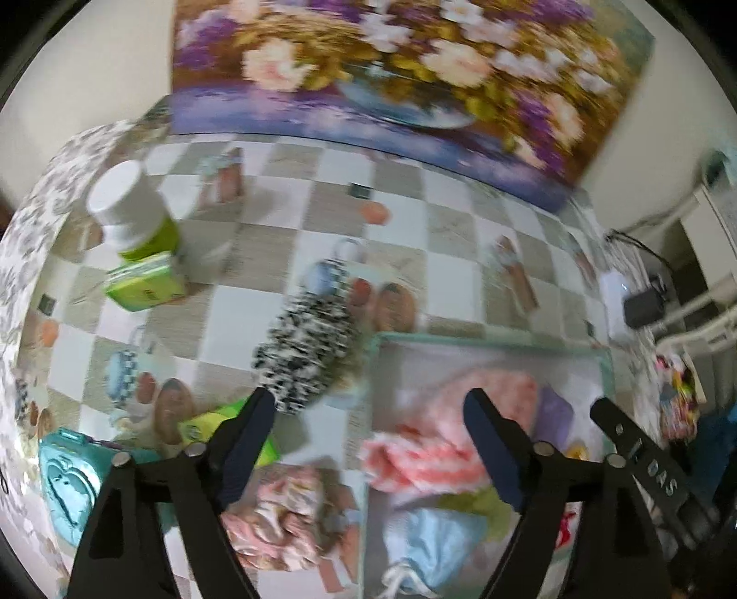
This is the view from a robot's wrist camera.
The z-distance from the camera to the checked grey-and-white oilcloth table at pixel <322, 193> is 27 cm.
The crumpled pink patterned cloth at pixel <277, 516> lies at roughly 14 cm from the camera.
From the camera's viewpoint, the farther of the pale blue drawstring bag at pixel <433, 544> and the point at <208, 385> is the point at <208, 385>.
